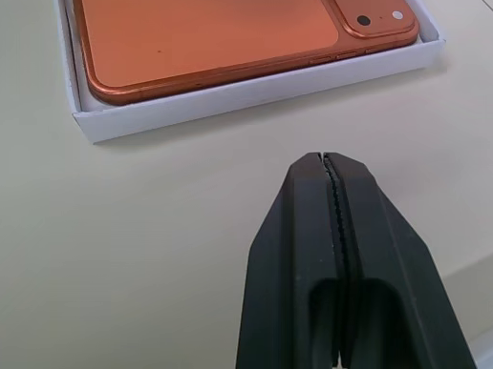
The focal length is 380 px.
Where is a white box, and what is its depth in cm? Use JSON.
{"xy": [104, 121], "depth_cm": 15.7}
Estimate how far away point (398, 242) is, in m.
0.065
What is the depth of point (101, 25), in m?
0.170
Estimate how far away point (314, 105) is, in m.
0.196
